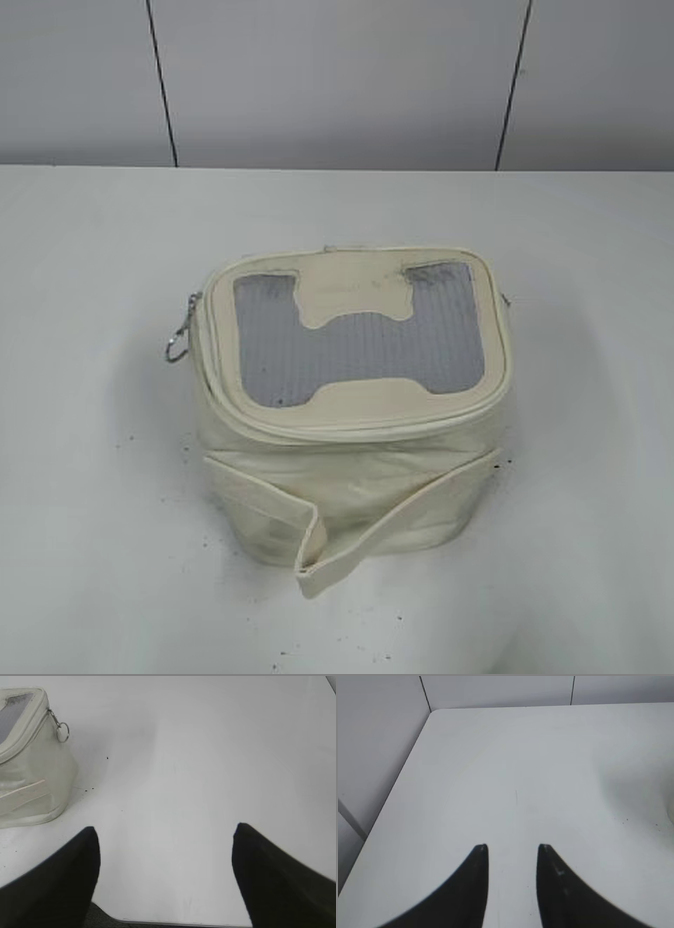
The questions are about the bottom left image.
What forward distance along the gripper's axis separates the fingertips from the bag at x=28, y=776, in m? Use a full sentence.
The approach-axis offset between the TCP and the bag at x=28, y=776 is 0.201 m.
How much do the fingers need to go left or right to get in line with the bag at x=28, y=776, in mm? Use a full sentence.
The left/right gap between the gripper fingers and the bag at x=28, y=776 measures 164 mm to the left.
